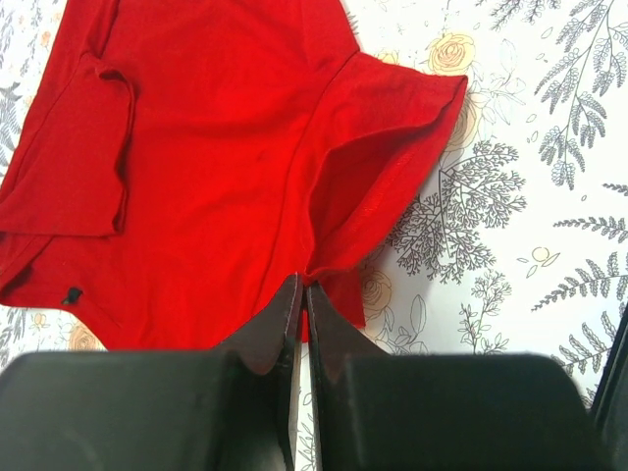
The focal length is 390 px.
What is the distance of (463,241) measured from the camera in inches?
8.12

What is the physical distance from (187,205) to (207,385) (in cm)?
27.4

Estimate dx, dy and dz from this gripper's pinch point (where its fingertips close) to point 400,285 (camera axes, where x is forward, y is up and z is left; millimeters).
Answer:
(68, -8, -55)

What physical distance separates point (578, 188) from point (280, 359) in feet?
0.609

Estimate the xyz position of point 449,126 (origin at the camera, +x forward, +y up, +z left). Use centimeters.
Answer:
(21.1, 6.2, -7.9)

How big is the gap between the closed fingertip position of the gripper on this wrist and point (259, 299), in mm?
108

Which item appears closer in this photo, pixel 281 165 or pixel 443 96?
pixel 443 96

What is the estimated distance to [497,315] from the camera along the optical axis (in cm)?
19.4

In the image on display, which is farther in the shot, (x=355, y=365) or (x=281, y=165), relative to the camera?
(x=281, y=165)

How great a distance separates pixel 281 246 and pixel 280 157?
6.2 cm

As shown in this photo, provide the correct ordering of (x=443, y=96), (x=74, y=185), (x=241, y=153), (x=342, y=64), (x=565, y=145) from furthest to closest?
(x=74, y=185) > (x=241, y=153) > (x=342, y=64) > (x=443, y=96) > (x=565, y=145)

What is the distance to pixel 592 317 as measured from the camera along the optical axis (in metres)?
0.177

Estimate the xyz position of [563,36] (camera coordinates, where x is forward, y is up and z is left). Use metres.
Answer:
(0.200, 0.106, -0.135)

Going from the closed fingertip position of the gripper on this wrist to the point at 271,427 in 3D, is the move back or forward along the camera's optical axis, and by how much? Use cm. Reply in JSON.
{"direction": "back", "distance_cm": 9.4}

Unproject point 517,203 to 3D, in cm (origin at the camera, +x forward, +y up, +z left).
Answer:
(19.7, 1.8, -10.9)

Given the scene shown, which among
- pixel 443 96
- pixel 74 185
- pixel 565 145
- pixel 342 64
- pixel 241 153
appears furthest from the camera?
pixel 74 185

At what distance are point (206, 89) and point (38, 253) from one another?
22.9 cm

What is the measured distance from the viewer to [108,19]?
36.6 cm

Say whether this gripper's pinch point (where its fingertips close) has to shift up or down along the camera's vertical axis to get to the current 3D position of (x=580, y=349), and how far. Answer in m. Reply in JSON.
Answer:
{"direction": "down", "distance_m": 0.034}

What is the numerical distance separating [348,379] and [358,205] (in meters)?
0.192

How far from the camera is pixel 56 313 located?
0.347 meters

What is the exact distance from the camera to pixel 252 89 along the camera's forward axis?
281mm

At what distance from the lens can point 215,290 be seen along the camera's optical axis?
268 millimetres

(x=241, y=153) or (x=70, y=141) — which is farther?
(x=70, y=141)

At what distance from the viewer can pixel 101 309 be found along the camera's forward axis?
0.314 meters

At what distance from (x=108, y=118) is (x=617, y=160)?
36.9 centimetres

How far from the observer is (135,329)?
29.2cm
